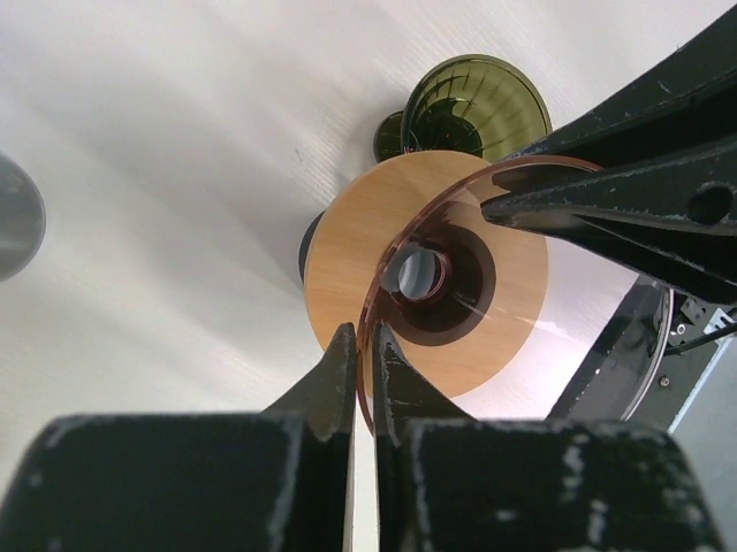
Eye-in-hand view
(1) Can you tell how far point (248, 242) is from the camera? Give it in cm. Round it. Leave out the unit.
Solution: 32
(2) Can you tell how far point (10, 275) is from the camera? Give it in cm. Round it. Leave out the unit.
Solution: 28
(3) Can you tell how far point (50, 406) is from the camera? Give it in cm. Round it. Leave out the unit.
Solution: 29
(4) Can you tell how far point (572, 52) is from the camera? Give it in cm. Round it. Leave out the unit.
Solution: 38
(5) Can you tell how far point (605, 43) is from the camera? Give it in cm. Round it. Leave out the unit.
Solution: 39
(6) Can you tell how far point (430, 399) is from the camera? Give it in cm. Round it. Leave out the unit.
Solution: 9
